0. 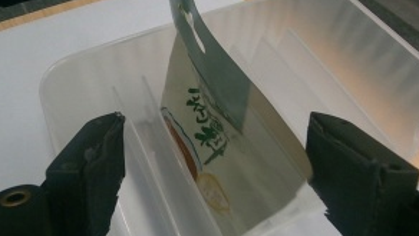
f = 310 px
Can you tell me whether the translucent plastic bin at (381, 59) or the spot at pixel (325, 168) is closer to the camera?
Looking at the translucent plastic bin at (381, 59) and the spot at pixel (325, 168), the camera sits closer to the spot at pixel (325, 168).
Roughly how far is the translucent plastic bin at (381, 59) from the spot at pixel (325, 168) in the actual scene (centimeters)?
A string stretched from the translucent plastic bin at (381, 59) to the spot at pixel (325, 168) would measure 18.5 cm.
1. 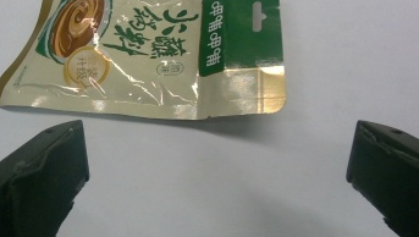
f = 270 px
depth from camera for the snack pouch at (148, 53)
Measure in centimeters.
Relative to the camera, the snack pouch at (148, 53) sits at a depth of 17.2 cm.
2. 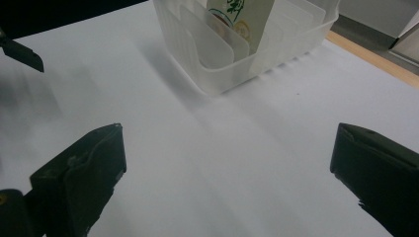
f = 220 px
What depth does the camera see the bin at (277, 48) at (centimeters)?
The camera sees the bin at (277, 48) at a depth of 26.2 cm.
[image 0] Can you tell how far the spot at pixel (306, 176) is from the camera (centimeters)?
The distance between the lens and the spot at pixel (306, 176) is 8.8 cm.
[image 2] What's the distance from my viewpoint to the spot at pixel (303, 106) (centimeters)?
From the lens, the spot at pixel (303, 106) is about 26.4 cm away.
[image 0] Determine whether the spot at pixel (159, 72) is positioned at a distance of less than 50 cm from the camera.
Yes.
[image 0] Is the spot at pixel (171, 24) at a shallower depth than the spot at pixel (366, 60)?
Yes.
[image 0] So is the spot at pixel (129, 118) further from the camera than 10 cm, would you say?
Yes.
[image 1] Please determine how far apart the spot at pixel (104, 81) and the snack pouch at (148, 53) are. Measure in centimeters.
As the crow flies, the spot at pixel (104, 81) to the snack pouch at (148, 53) is 3.4 cm.
